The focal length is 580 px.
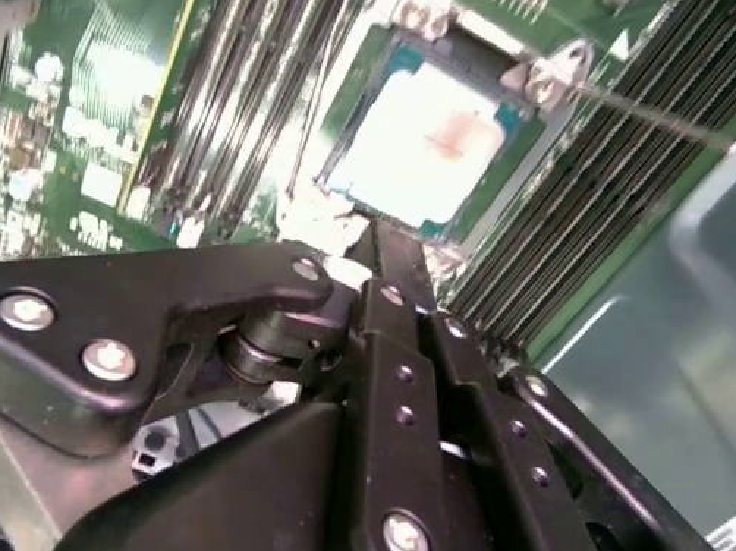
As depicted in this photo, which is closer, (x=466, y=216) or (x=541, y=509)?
(x=541, y=509)

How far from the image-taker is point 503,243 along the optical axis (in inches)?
8.61

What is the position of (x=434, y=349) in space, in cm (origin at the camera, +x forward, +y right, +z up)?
(12.1, 1.4, -1.5)

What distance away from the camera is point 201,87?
189 millimetres

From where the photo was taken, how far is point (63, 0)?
180mm

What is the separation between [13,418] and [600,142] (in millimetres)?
189

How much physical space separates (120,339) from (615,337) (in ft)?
0.61

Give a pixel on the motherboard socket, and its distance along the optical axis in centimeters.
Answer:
(537, 85), 18.8 centimeters

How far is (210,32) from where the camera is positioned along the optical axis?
0.18 metres

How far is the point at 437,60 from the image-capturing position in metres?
0.18

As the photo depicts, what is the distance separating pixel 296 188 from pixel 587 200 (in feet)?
0.34

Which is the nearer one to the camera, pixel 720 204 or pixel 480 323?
pixel 720 204

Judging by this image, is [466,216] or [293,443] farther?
[466,216]

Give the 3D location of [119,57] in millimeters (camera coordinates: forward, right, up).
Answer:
(189, -82, 72)

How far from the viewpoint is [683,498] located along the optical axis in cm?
15.9

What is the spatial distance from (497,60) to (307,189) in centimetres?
7.5

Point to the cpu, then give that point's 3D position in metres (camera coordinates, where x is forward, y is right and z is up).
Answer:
(439,142), at (0.194, 0.023, 0.043)

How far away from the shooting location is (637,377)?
0.20m

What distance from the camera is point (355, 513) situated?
0.06 m
